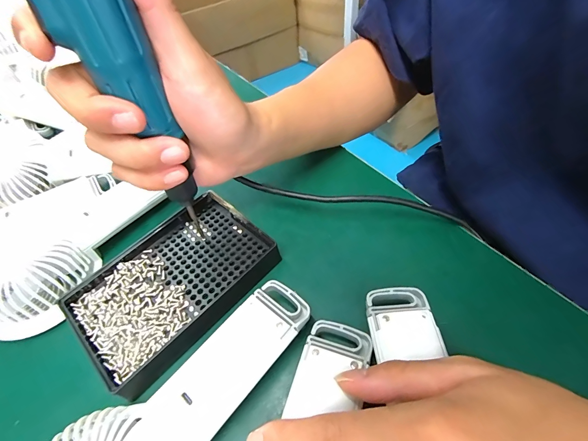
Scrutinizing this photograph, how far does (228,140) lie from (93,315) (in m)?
0.16

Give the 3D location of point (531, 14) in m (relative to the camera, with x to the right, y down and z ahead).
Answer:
(0.155, -0.134, 0.201)

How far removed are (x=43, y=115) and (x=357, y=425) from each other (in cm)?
44.9

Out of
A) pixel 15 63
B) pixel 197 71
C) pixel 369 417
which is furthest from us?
pixel 15 63

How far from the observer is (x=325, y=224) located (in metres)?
0.27

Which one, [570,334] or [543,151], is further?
[543,151]

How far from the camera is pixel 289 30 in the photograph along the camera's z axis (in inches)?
66.93

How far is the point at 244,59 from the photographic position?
167.4cm

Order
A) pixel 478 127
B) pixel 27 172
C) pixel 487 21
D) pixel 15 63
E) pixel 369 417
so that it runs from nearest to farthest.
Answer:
pixel 369 417, pixel 487 21, pixel 478 127, pixel 27 172, pixel 15 63

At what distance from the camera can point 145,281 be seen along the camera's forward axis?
23.1 centimetres

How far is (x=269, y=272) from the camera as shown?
245mm

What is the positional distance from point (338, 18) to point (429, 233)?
5.318ft

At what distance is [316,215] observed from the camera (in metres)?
0.27

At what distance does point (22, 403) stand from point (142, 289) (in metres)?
0.10

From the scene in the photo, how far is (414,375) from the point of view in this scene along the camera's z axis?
0.482 feet

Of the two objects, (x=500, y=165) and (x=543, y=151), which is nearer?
(x=543, y=151)

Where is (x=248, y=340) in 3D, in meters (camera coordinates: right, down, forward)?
(-0.028, 0.074, 0.191)

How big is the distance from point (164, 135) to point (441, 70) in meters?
0.23

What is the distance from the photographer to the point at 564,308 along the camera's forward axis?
0.675 ft

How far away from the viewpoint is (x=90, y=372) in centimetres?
21.0

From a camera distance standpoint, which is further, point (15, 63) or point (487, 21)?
point (15, 63)

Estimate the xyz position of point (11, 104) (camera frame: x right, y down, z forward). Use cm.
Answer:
(-32.3, -13.3, 35.2)

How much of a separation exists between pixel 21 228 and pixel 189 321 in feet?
0.57
